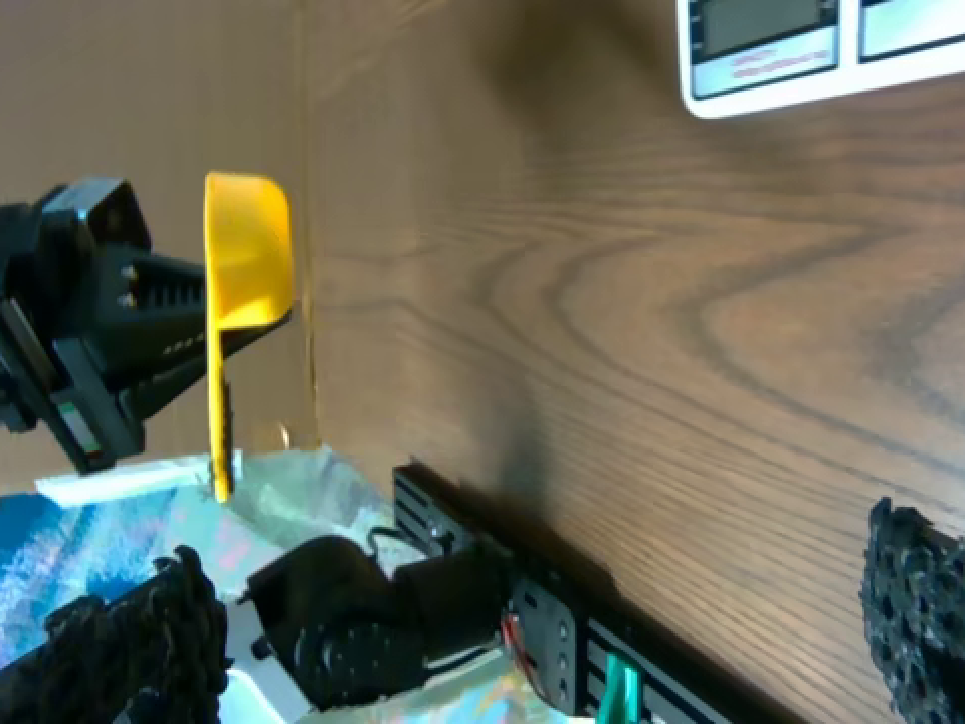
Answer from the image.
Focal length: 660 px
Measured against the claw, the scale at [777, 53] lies right.
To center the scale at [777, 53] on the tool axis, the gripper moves 0.09 m to the right and 0.07 m up.
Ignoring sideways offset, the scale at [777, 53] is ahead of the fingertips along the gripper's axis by 0.19 m.
